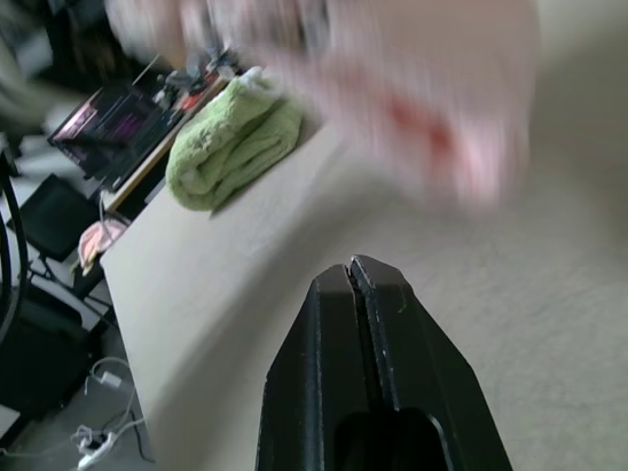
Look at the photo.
### Looking at this photo, what's the depth of the green towel seen at (233, 146) in millimeters? Reply in plain English.
436 millimetres or so.

### Please tell me the depth of point (375, 323) as seen from the camera. Give it in millimeters. Reply in plain English.
I'd estimate 70 millimetres.

### Which of point (202, 154) and point (478, 295) is at the front, depth-wise? Reply in plain English.
Point (478, 295) is nearer the lens.

### Which is further into the scene, point (554, 309) or point (216, 334)? Reply in plain English.
Point (216, 334) sits farther back.

### distance from camera to point (207, 246) in millimeters? Reply in plain English.
Point (207, 246) sits about 416 millimetres away.

### Compute the depth of point (207, 376) in camera coordinates. Give it in millimeters. Reply in plain English.
279 millimetres from the camera.

